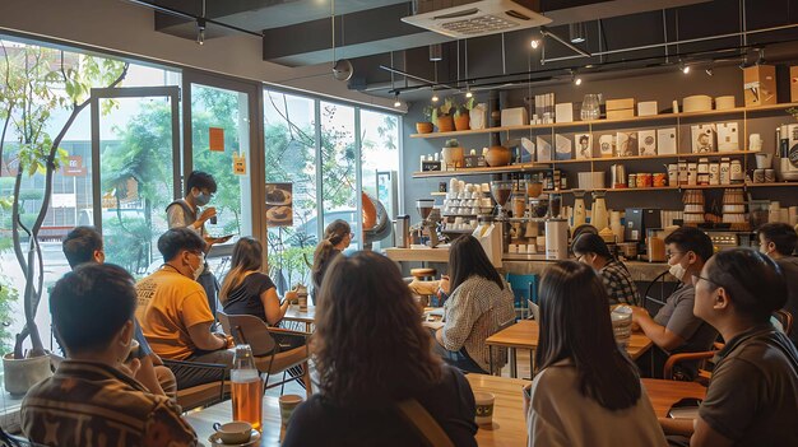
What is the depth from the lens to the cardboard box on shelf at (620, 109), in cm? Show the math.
Edges: (605, 108), (635, 108)
Real span parallel to the image plane ≈ 36.4 cm
Span in pixels = 635 - 605 = 30 px
Focal length ≈ 670 px
Depth = focal length × real span / span in pixels = 670 × 36.4 / 30 = 812.9 cm
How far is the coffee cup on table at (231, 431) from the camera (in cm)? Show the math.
Edges: (215, 432), (252, 430)
Real span parallel to the image plane ≈ 10.9 cm
Span in pixels = √((252 - 215)² + (432 - 430)²) = 37 px
Depth = focal length × real span / span in pixels = 670 × 10.9 / 37 = 197.4 cm
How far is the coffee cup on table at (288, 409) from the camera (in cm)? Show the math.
Edges: (301, 396), (282, 424)
Real span parallel to the image plane ≈ 11.2 cm
Span in pixels = √((301 - 282)² + (424 - 396)²) = 34 px
Depth = focal length × real span / span in pixels = 670 × 11.2 / 34 = 220.7 cm
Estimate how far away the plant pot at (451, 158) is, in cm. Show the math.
Edges: (453, 147), (453, 169)
Real span parallel to the image plane ≈ 26.8 cm
Span in pixels = 169 - 147 = 22 px
Depth = focal length × real span / span in pixels = 670 × 26.8 / 22 = 816.2 cm
